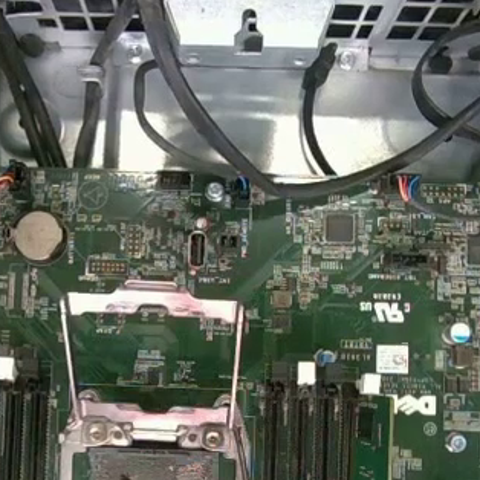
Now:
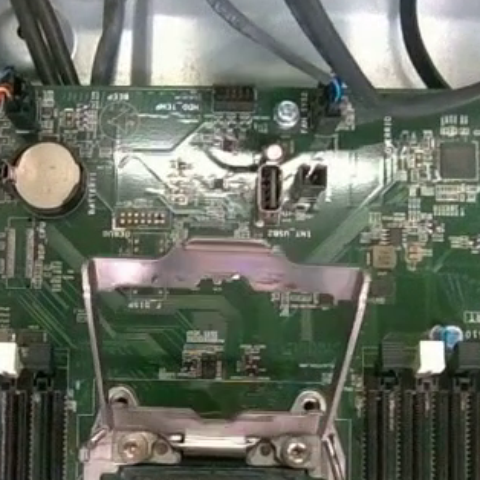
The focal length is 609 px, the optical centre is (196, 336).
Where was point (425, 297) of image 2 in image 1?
[313, 328]
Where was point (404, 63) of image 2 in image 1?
[306, 152]
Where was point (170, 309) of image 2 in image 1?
[126, 334]
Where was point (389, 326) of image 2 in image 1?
[285, 349]
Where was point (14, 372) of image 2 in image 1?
[12, 378]
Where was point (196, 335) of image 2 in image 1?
[144, 353]
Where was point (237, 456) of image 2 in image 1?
[171, 441]
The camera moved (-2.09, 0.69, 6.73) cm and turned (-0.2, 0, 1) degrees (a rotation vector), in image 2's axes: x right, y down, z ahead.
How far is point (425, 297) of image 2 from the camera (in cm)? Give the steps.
In image 1: (313, 328)
Lens distortion: small
With the camera's turn undone = (313, 328) rotated by (0.2, 0, -1) degrees = (313, 324)
Parallax in x = 313 - 425 = -112 px
Pixels from centre = 313 - 196 = 117 px
Depth = (focal length · move right - pixels from centre · move ahead) / parallax = (609 · (-2.09) - 117 · 6.73) / (-112) = (-1272.81 - 787.41) / (-112) = -2060.22 / (-112) = 18.4 cm
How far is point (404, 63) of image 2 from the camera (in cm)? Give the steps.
In image 1: (306, 152)
Lens distortion: small
With the camera's turn undone = (306, 152) rotated by (0.2, 0, -1) degrees = (303, 148)
Parallax in x = 303 - 404 = -101 px
Pixels from centre = 303 - 196 = 107 px
Depth = (focal length · move right - pixels from centre · move ahead) / parallax = (609 · (-2.09) - 107 · 6.73) / (-101) = (-1272.81 - 720.11) / (-101) = -1992.92 / (-101) = 19.7 cm
